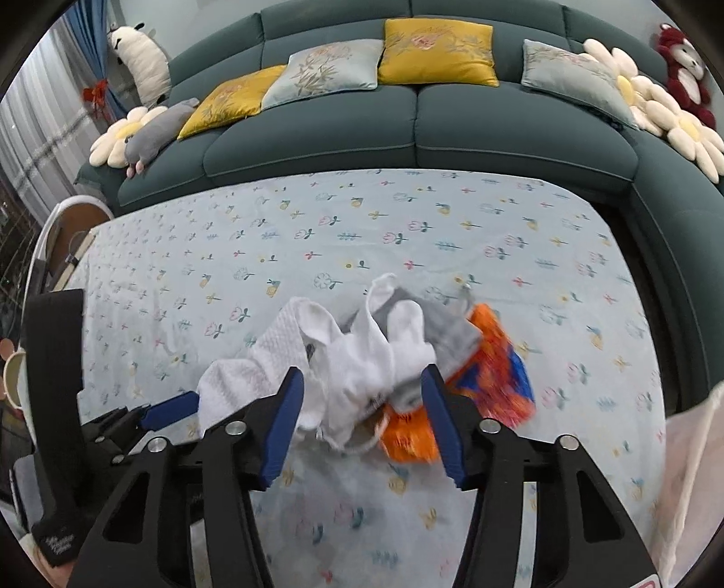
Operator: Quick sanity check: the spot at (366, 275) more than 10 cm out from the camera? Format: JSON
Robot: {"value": true}
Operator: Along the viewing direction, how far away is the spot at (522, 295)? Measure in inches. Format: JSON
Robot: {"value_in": 8.1}
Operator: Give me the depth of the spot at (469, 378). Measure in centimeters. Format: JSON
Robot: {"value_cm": 14.5}
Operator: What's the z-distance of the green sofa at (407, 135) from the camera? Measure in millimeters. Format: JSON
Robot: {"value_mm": 616}
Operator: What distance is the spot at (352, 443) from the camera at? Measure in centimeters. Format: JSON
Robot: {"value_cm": 16.8}
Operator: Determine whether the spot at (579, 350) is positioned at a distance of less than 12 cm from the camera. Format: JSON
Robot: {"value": false}
